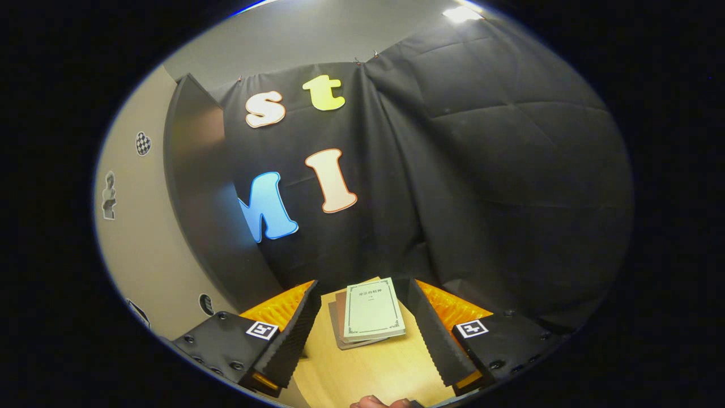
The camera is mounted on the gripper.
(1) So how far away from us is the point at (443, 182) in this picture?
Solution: About 63.3 cm
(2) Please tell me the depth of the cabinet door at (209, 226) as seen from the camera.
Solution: About 25.9 cm
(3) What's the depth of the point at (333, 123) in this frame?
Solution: About 76.2 cm
